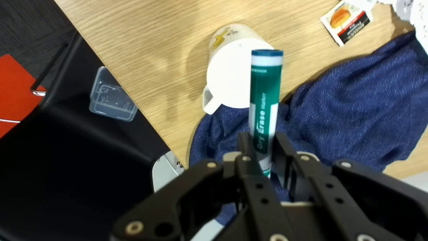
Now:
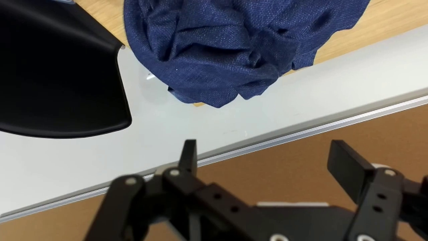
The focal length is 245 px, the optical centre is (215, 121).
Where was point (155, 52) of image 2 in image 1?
hidden
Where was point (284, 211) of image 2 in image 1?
on the gripper
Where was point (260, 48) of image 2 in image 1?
hidden
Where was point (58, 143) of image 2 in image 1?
out of view
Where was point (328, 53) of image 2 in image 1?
hidden
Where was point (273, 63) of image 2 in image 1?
hidden
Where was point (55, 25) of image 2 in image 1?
[106, 138]
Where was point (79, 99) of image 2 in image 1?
[111, 214]
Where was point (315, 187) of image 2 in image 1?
out of view
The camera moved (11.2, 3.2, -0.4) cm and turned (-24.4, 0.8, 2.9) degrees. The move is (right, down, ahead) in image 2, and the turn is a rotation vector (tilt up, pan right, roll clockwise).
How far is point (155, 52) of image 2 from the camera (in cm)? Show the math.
Match in image 1: hidden, so can't triangulate
Depth ≈ 45.7 cm
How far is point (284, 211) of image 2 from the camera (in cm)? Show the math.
Match in image 1: it moves with the camera, so can't triangulate
Depth ≈ 9.3 cm
